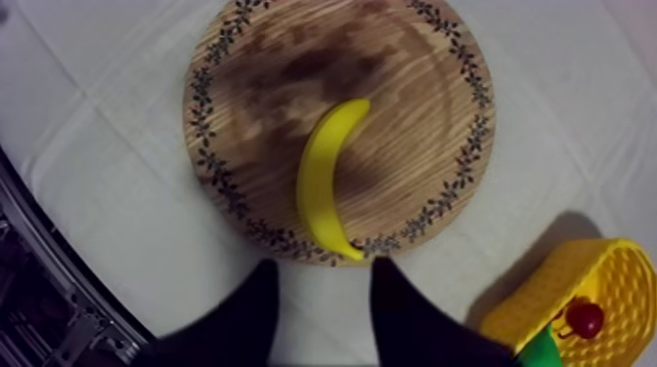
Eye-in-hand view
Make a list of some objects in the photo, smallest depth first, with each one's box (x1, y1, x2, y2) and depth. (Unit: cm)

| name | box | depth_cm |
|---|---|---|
| yellow banana | [296, 99, 370, 261] | 31.8 |
| round wooden board | [184, 0, 495, 266] | 34.3 |
| yellow basket | [481, 239, 657, 367] | 36.2 |
| red cherry | [559, 303, 604, 340] | 36.8 |

